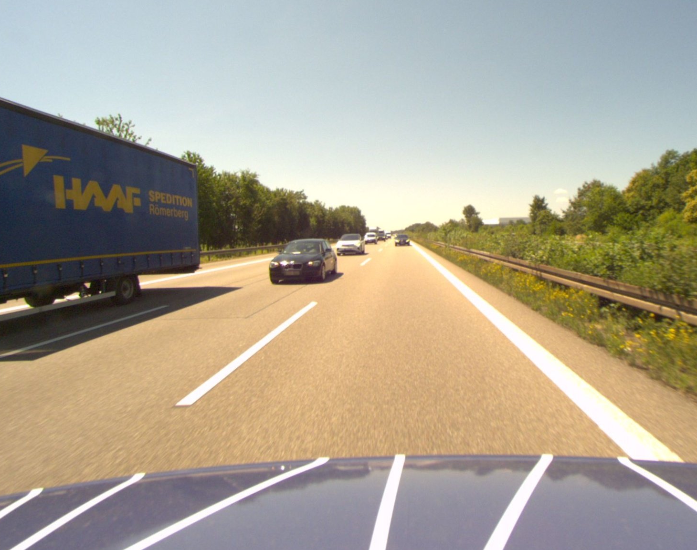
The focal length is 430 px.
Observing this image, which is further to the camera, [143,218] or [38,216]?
[143,218]

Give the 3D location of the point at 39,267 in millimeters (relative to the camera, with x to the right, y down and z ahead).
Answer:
(-5472, -191, 8621)

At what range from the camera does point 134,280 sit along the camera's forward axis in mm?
11780

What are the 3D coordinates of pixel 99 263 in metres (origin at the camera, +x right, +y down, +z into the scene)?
(-5.27, -0.32, 10.15)

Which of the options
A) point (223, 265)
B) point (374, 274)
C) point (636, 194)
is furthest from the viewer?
point (636, 194)

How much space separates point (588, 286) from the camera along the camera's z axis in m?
6.84

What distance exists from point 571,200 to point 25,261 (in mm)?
73445

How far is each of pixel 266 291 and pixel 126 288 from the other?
146 inches

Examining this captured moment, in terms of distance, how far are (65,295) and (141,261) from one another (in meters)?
1.80

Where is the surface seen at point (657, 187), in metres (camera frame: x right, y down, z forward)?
(43.45, -12.14, 55.29)

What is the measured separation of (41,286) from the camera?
8.66m

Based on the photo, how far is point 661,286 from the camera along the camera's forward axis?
5451 millimetres

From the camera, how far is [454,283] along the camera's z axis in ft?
45.5

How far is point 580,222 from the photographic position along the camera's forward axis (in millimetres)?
65051

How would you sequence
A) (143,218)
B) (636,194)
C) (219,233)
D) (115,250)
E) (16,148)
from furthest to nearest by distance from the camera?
(636,194) > (219,233) > (143,218) > (115,250) > (16,148)

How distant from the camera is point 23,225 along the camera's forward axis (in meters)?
8.26

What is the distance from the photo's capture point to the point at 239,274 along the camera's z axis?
803 inches

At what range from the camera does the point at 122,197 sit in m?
10.9

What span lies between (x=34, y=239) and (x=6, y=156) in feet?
4.83

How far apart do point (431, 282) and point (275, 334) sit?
7.31 m

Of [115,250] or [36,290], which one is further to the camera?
[115,250]

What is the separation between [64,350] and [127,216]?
14.7 ft

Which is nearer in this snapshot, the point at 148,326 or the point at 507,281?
the point at 148,326
